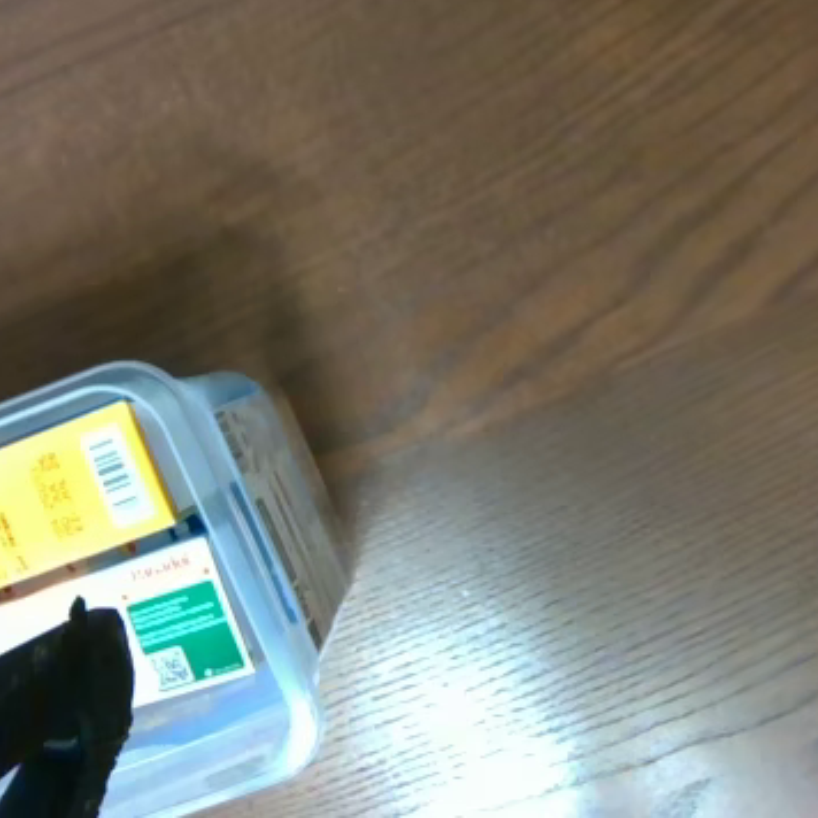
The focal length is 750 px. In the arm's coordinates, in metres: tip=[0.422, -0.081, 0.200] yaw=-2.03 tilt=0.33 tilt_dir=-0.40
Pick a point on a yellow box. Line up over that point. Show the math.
Yellow box: at (56, 497)
Going straight down, the gripper lands at: (509, 436)
Offset right in the image ≈ -0.133 m
Offset up in the image ≈ -0.007 m
Image right, in the arm's axes = (cos(yaw), sin(yaw)) = (cos(-2.03), sin(-2.03)) = (-0.443, -0.896)
Image up, in the arm's axes = (-sin(yaw), cos(yaw)) = (0.896, -0.443)
Move = offset right × image right + offset up × image up = -0.133 × (-0.443, -0.896) + (-0.007) × (0.896, -0.443) = (0.053, 0.122) m
Target = tip + move = (0.422, -0.081) + (0.053, 0.122) = (0.475, 0.041) m
Length of the move = √(0.053² + 0.122²) = 0.133 m
Lined up before the move (within 0.02 m)? 0.133 ≥ 0.02, so no
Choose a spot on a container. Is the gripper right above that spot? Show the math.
Container: at (224, 738)
Going straight down, the gripper lands at: (509, 436)
Offset right in the image ≈ -0.097 m
Offset up in the image ≈ -0.098 m
Image right, in the arm's axes = (cos(yaw), sin(yaw)) = (cos(-2.03), sin(-2.03)) = (-0.443, -0.896)
Image up, in the arm's axes = (-sin(yaw), cos(yaw)) = (0.896, -0.443)
Move = offset right × image right + offset up × image up = -0.097 × (-0.443, -0.896) + (-0.098) × (0.896, -0.443) = (-0.045, 0.130) m
Target = tip + move = (0.422, -0.081) + (-0.045, 0.130) = (0.377, 0.049) m
Length of the move = √((-0.045)² + 0.130²) = 0.138 m
Lined up (within 0.02 m)? 0.138 ≥ 0.02, so no
